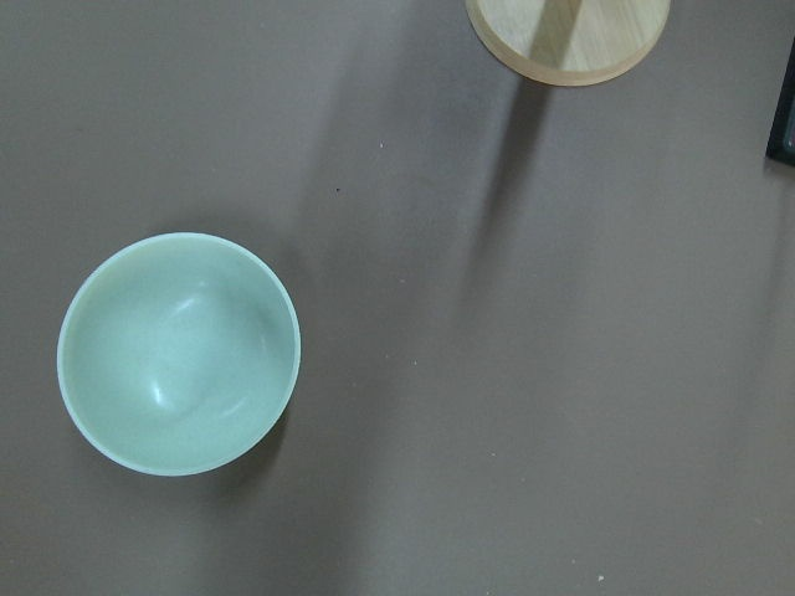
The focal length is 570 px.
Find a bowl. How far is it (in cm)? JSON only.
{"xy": [180, 338], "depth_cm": 37.7}
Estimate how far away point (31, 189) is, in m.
0.398
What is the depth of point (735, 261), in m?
0.403
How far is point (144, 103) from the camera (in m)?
0.412
